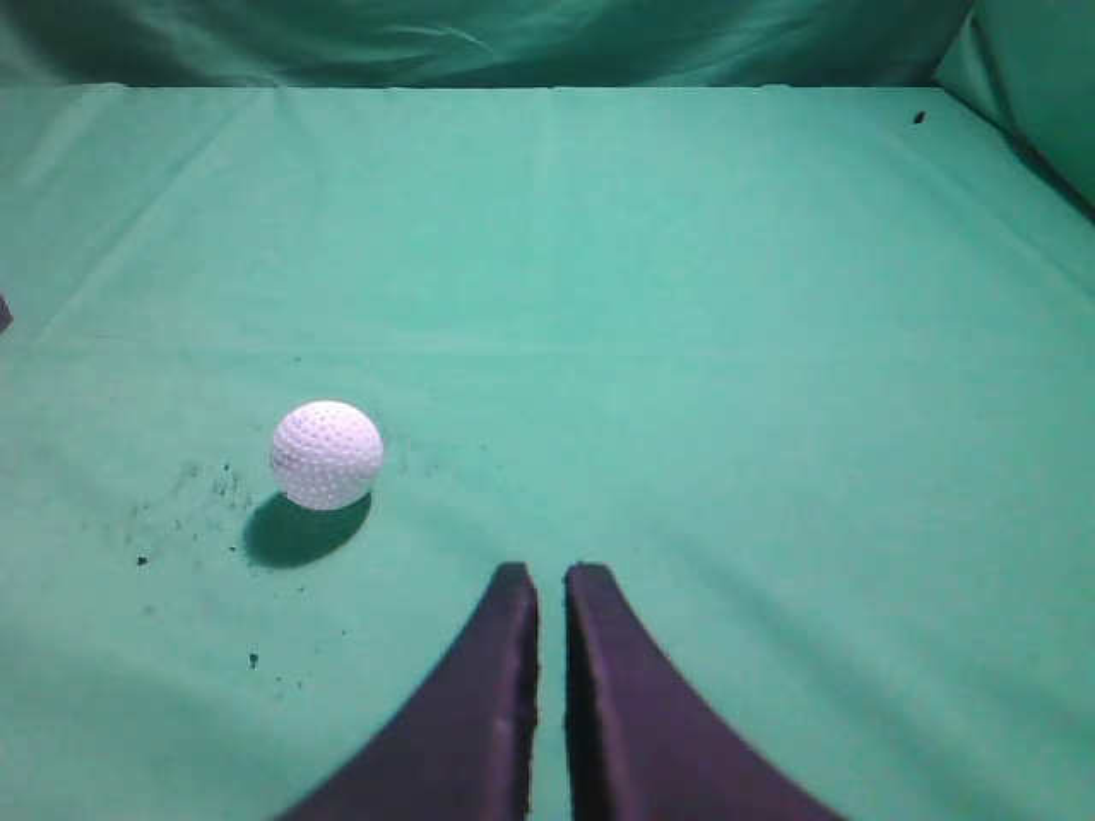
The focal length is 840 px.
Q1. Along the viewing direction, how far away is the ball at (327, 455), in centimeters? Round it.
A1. 29 cm

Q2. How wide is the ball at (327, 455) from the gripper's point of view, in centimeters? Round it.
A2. 4 cm

